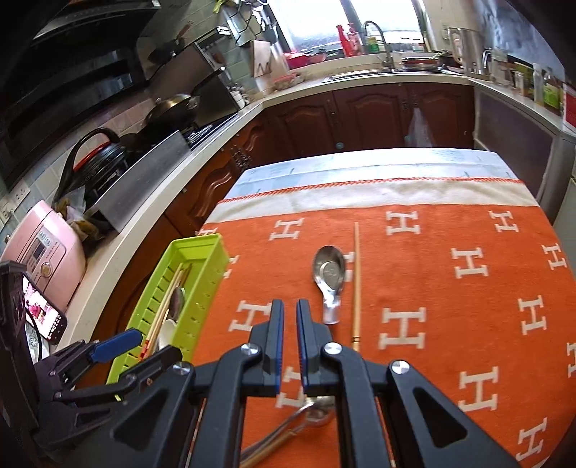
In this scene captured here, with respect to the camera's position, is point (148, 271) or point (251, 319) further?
point (148, 271)

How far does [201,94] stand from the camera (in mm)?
817

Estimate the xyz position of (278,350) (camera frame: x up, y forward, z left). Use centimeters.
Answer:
(-4.1, 8.2, 0.4)

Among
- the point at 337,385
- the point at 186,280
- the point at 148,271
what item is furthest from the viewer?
the point at 148,271

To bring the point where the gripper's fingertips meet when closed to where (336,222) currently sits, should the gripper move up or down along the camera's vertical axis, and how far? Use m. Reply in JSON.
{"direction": "up", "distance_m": 0.073}

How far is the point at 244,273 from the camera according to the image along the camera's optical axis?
30.8 cm

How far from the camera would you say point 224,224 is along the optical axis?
41.4 cm

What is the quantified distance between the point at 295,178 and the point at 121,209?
392 mm

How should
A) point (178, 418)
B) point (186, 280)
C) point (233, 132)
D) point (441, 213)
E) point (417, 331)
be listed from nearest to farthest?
1. point (178, 418)
2. point (417, 331)
3. point (441, 213)
4. point (186, 280)
5. point (233, 132)

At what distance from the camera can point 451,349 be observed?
0.150m

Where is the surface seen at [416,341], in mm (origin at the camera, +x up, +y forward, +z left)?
(-90, 172, -123)

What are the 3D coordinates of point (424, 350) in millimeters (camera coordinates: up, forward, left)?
(-98, 163, -128)

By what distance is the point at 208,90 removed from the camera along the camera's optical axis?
80.4cm

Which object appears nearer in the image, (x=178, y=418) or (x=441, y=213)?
(x=178, y=418)

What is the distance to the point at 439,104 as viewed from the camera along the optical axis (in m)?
0.704

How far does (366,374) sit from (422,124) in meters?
1.156

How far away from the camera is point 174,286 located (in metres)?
0.330

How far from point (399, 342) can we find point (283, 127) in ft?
3.665

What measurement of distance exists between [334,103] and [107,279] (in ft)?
3.574

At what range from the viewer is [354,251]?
0.883 ft

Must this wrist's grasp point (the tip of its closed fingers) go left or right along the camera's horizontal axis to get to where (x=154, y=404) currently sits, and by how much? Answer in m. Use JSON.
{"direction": "left", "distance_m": 0.044}

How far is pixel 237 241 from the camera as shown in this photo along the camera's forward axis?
363 millimetres

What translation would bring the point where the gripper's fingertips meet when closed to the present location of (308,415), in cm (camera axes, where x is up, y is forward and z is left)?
(-11.8, 2.9, -1.7)

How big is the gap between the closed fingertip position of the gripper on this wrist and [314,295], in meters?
0.125

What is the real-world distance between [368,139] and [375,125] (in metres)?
0.086

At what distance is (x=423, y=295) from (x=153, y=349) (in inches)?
14.33

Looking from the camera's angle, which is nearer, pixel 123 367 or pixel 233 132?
pixel 123 367
